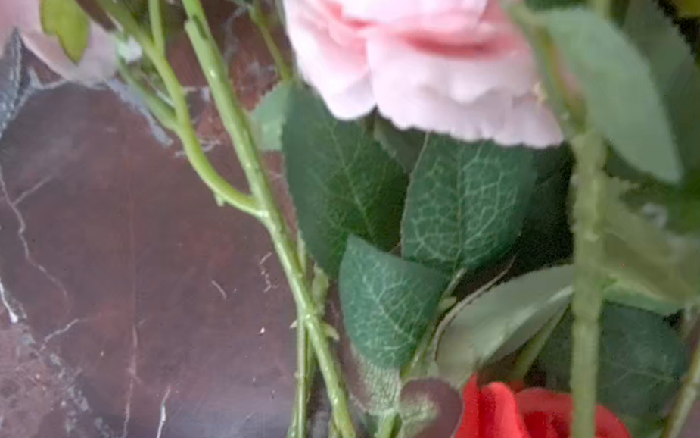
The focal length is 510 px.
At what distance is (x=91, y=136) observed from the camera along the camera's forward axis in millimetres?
198

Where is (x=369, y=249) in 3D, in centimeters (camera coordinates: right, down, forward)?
(0.5, 0.6, 11.4)

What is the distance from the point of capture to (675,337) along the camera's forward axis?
0.460 ft

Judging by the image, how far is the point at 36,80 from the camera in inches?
7.93

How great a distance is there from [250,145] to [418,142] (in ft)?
0.141

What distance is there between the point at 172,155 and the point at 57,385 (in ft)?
0.285

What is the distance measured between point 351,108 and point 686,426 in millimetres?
143

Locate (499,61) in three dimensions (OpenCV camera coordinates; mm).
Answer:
(28, -27, 90)

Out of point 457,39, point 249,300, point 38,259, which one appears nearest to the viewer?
point 457,39

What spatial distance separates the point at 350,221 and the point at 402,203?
1.2 cm

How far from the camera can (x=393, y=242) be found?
12.0 centimetres

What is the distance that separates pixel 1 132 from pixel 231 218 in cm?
8.3

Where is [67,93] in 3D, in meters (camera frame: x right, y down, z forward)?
(-0.090, -0.040, 0.199)

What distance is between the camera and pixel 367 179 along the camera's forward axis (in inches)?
4.65

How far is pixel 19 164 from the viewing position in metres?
0.207

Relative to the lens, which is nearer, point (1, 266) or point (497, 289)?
point (497, 289)

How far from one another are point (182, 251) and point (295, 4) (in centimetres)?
10.8

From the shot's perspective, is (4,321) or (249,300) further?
(4,321)

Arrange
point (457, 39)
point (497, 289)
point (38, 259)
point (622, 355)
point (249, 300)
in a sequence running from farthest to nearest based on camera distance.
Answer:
point (38, 259) > point (249, 300) > point (622, 355) > point (497, 289) > point (457, 39)

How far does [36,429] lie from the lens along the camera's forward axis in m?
0.216

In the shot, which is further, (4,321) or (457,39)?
(4,321)

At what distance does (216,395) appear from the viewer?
0.641ft

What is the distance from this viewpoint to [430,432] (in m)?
0.119
